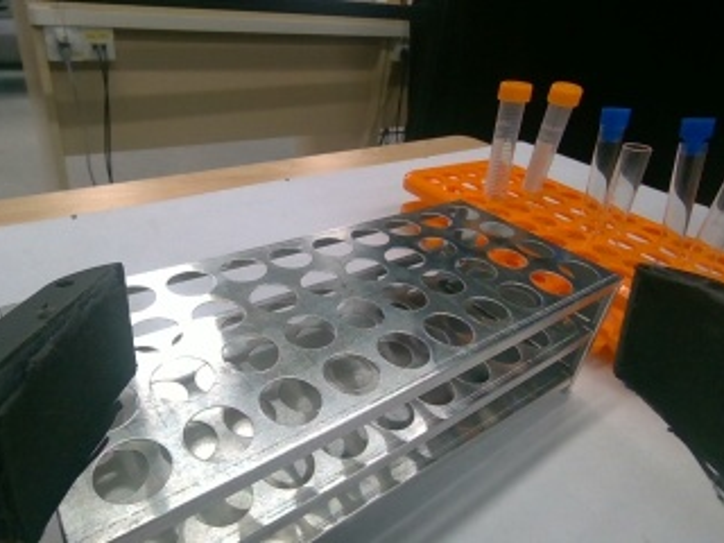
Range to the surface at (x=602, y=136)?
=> 330 millimeters
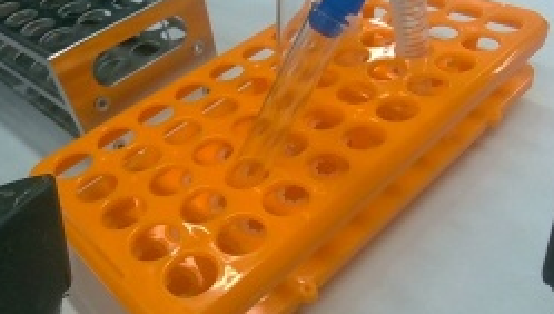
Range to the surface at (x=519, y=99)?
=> 283 millimeters
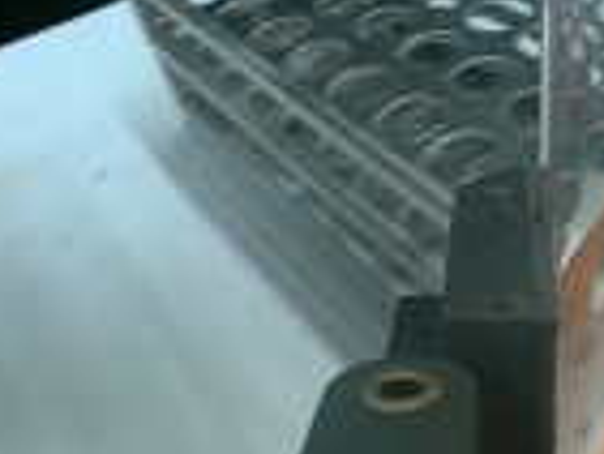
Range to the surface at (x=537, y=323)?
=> 68 millimeters
